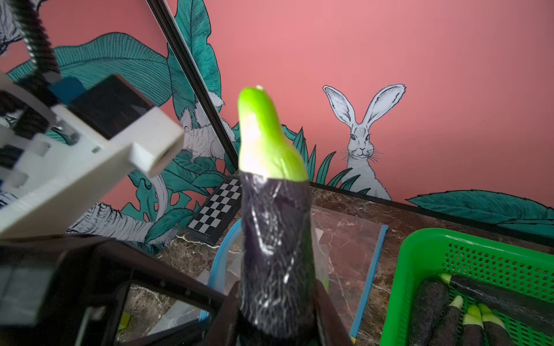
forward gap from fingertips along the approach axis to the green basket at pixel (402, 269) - 160 millimeters.
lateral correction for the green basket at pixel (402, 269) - Right.
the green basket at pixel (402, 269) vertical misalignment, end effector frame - Down: 178 millimeters.
